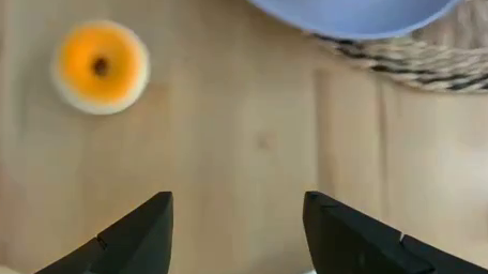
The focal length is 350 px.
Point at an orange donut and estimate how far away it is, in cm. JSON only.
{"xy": [100, 69], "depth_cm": 17.8}
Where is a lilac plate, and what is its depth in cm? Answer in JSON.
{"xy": [387, 1], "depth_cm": 20.8}
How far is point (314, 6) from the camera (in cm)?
19.7
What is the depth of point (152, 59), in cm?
19.7
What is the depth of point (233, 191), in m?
0.20
